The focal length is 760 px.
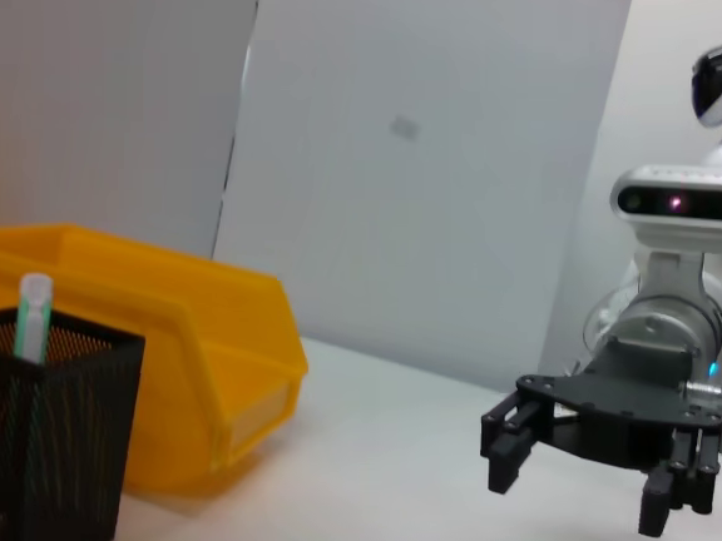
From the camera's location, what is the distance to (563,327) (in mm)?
2325

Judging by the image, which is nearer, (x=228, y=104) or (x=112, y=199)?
(x=112, y=199)

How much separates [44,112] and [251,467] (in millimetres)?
313

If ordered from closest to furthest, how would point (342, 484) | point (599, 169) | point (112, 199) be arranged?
point (342, 484) < point (112, 199) < point (599, 169)

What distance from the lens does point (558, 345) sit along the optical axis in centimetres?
233.5

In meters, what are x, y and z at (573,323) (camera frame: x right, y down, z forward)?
(0.641, 0.161, 2.321)

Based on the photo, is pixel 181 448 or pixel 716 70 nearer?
pixel 181 448

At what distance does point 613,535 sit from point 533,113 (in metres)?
0.463

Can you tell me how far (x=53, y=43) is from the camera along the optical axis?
0.577 metres

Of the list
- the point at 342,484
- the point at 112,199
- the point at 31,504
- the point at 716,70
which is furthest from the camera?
the point at 716,70

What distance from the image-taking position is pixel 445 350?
87.9 cm

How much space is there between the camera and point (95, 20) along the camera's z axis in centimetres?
61.7

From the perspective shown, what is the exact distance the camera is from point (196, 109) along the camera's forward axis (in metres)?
0.799

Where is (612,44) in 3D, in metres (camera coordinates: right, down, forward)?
(0.261, -0.236, 0.807)

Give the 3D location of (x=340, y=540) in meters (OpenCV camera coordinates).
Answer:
(-0.012, 0.157, 0.444)

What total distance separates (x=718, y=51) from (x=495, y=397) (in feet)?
4.991

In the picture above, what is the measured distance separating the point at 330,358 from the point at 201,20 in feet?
1.217

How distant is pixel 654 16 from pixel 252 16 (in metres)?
1.686

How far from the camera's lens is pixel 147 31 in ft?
2.249

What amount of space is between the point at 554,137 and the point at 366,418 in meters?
0.381

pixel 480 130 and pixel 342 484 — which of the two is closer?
pixel 342 484

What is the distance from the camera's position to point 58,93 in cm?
59.5

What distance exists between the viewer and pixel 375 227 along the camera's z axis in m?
0.878
